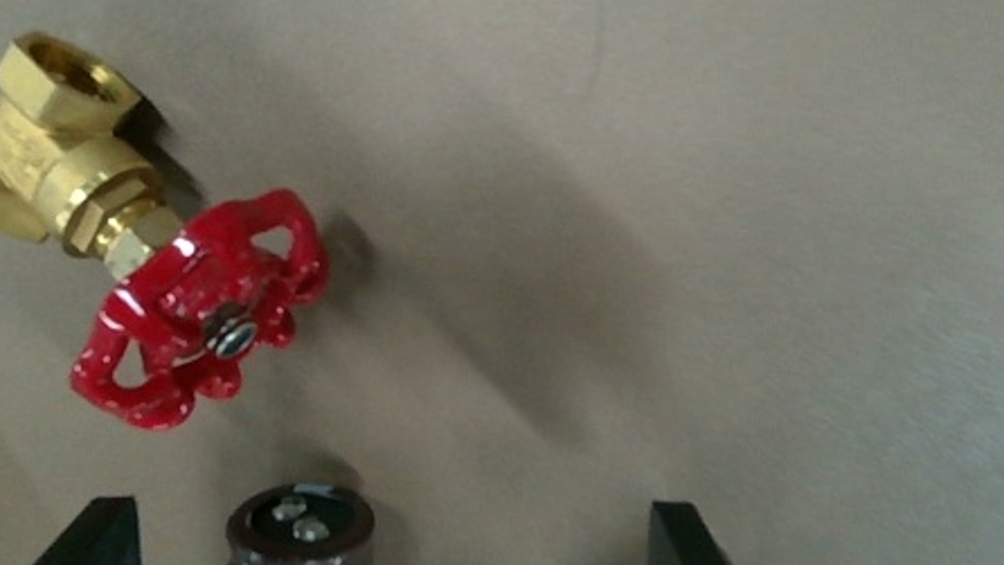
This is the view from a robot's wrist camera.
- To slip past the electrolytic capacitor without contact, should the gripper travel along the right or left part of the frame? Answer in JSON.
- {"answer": "right"}
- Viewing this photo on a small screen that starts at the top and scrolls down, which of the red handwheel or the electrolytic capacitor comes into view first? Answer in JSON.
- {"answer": "the red handwheel"}
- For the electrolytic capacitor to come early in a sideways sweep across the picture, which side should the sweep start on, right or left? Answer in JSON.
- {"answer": "left"}
